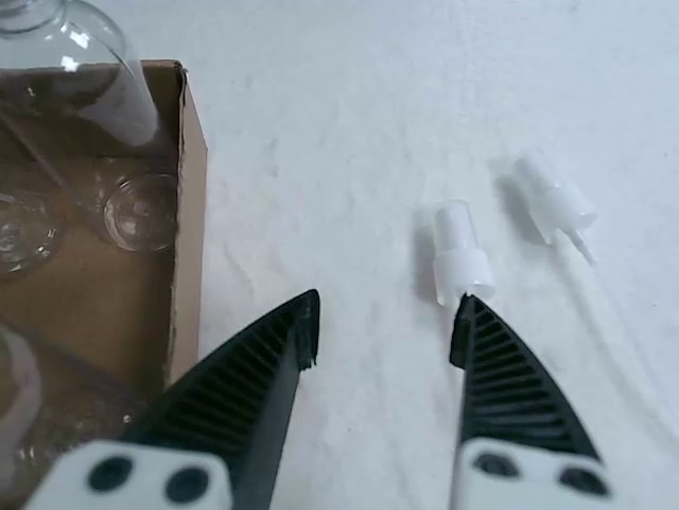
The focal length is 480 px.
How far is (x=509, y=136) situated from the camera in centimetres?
24.3

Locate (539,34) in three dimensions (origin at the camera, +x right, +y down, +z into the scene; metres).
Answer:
(0.111, -0.129, 0.281)

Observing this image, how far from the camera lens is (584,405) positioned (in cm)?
18.2

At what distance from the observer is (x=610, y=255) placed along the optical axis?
213mm

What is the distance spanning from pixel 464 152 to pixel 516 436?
0.17m

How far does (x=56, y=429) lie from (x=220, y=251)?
8.6cm

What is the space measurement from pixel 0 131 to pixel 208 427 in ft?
0.54

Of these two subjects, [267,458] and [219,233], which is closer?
[267,458]

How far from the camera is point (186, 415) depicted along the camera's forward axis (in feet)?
0.29

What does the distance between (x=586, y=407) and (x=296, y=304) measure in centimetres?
12.3

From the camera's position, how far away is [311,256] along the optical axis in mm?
205

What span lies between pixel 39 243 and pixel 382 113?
16.7 cm

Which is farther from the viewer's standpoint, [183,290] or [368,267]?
[368,267]

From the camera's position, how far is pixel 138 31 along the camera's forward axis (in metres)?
0.27

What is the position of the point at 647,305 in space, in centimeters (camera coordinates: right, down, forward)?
(12.6, 2.1, 20.3)

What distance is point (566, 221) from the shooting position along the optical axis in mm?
202

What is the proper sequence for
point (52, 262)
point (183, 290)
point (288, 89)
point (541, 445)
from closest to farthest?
1. point (541, 445)
2. point (183, 290)
3. point (52, 262)
4. point (288, 89)

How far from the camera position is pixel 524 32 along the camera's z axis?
0.28 metres

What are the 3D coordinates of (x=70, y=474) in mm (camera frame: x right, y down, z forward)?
(-41, 32, 71)

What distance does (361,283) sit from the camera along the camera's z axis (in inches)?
7.90

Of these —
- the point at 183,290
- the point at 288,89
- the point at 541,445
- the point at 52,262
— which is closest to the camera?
the point at 541,445

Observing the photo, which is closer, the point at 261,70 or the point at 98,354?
the point at 98,354

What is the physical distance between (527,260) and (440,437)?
86mm
